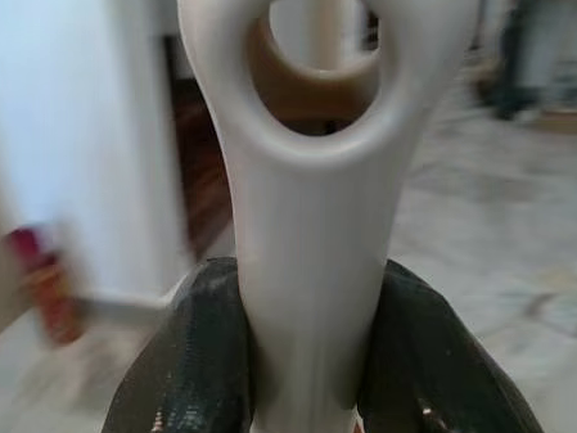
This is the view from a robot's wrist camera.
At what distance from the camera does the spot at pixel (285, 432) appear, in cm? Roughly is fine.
roughly 9 centimetres
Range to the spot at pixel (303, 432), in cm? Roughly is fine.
roughly 9 centimetres
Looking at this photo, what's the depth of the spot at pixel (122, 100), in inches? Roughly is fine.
roughly 40 inches
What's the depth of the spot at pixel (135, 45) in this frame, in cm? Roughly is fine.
roughly 101 centimetres
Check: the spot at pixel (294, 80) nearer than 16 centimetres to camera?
yep
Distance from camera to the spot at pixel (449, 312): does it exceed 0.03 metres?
yep
